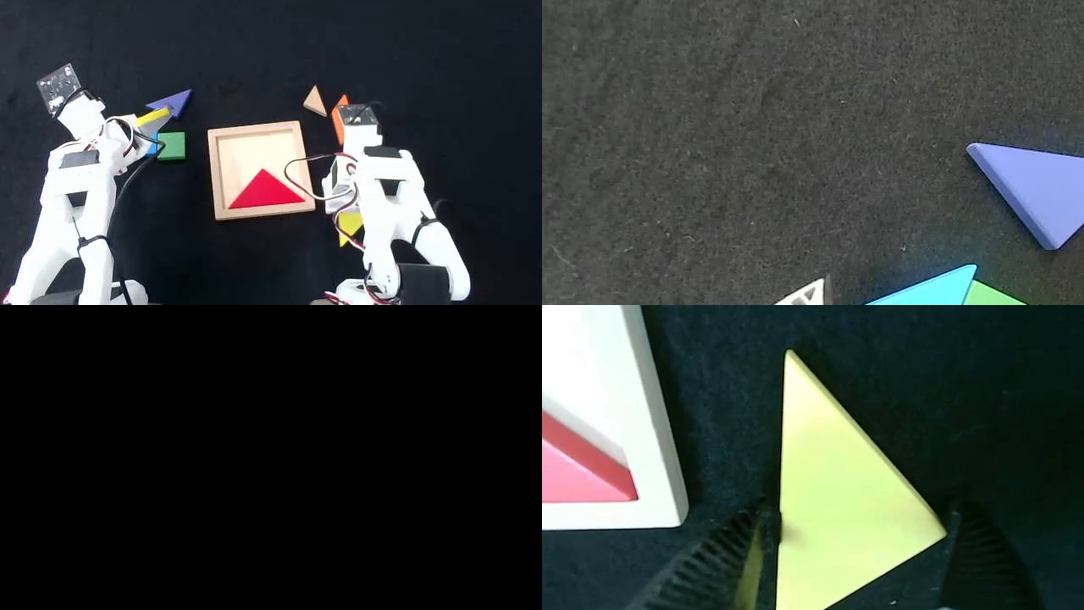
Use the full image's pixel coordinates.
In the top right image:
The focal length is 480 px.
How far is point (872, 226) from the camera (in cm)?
16.2
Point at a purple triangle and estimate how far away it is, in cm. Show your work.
Location: (1054, 189)
Edge pixels: (1040, 244), (1053, 153)
Size in pixels = √((1053 - 1040)² + (244 - 153)²) = 92 px
True size ≈ 3.2 cm
Distance = focal length × true size / size in pixels = 480 × 3.2 / 92 = 16.7 cm
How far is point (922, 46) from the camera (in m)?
0.171
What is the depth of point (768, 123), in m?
0.158
